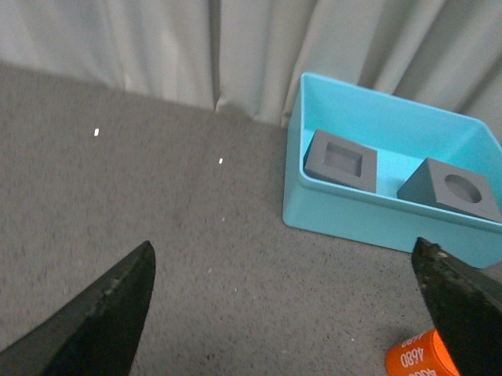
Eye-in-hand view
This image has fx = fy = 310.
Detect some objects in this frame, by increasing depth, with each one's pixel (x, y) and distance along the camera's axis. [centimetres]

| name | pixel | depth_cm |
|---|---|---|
| light blue plastic bin | [460, 218] | 34.6 |
| gray block | [330, 158] | 40.6 |
| gray block | [436, 183] | 41.1 |

